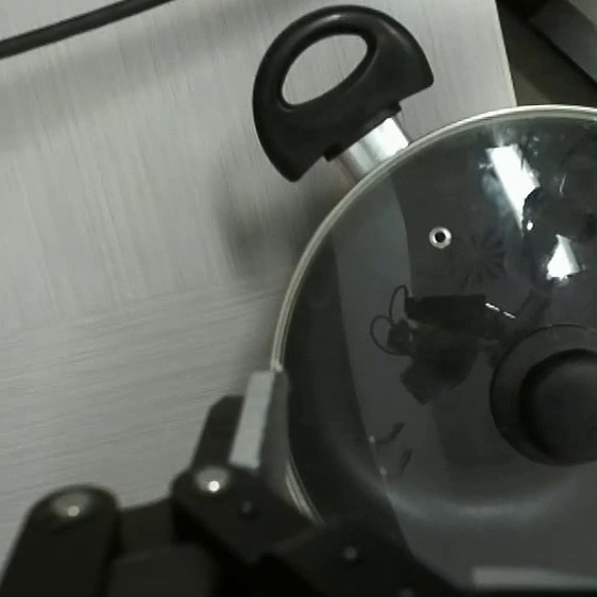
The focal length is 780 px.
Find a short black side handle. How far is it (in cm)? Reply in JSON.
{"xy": [391, 61], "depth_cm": 34.9}
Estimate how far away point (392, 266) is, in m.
0.355
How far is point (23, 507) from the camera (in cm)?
48.1
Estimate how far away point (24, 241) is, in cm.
46.5
